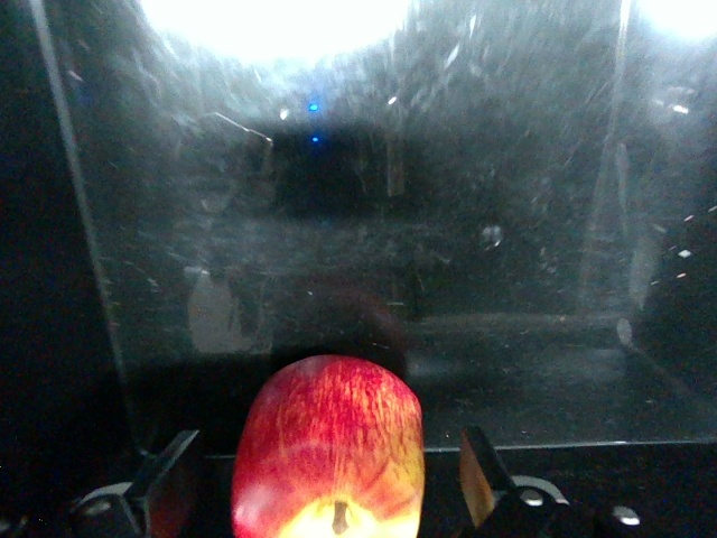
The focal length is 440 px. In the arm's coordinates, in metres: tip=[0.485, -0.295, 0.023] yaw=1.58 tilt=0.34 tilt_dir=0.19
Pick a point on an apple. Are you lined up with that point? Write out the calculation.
Apple: pixel (329, 464)
Spot straight below the gripper: (334, 438)
Error right in the picture ≈ -0.001 m
Error up in the picture ≈ 0.017 m, after correcting for the viewing angle (in raw pixels, the point is below the landing spot)
Picture right, in the arm's axes = (cos(yaw), sin(yaw)) = (cos(1.58), sin(1.58)) = (-0.009, 1.000)
Picture up, in the arm's axes = (-sin(yaw), cos(yaw)) = (-1.000, -0.009)
Move = error right × picture right + error up × picture up = -0.001 × (-0.009, 1.000) + 0.017 × (-1.000, -0.009) = (-0.017, -0.001) m
Target = tip + move = (0.485, -0.295) + (-0.017, -0.001) = (0.468, -0.296) m
Length of the move = √((-0.017)² + (-0.001)²) = 0.017 m
Lined up (within 0.02 m)? 0.017 < 0.02, so yes
